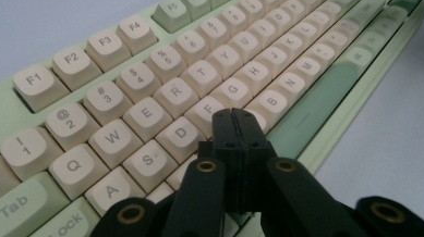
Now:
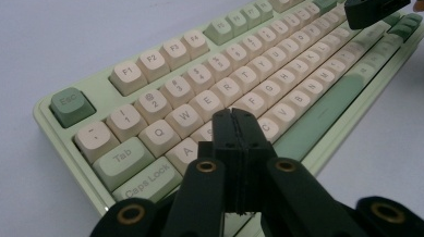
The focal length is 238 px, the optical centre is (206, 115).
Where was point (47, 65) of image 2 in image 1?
out of view
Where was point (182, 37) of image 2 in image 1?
[117, 26]
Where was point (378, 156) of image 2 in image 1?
[375, 164]
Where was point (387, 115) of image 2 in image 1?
[387, 110]
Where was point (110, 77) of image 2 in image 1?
[15, 88]
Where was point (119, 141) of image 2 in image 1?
[19, 181]
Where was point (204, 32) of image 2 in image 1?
[152, 16]
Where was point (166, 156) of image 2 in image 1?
[85, 196]
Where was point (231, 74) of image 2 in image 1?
[184, 72]
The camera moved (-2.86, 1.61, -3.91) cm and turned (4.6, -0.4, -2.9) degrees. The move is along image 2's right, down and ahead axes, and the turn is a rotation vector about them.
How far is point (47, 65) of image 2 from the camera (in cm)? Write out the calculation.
Same point in image 1: out of view, so can't triangulate
Estimated depth ≈ 19.6 cm
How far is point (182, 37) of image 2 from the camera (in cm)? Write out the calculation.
Same point in image 1: (117, 26)
Lens distortion: small
Corrected for the turn = (117, 26) rotated by (-4.6, 0.4, 2.9) degrees = (125, 43)
Parallax in x = 125 − 182 = -57 px
Pixels from centre = 125 − 206 = -81 px
Depth = (focal length × move right − pixels from centre × move ahead) / parallax = (238 × (-2.86) − (-81) × (-3.91)) / (-57) = (-680.68 − 316.71) / (-57) = -997.39 / (-57) = 17.5 cm
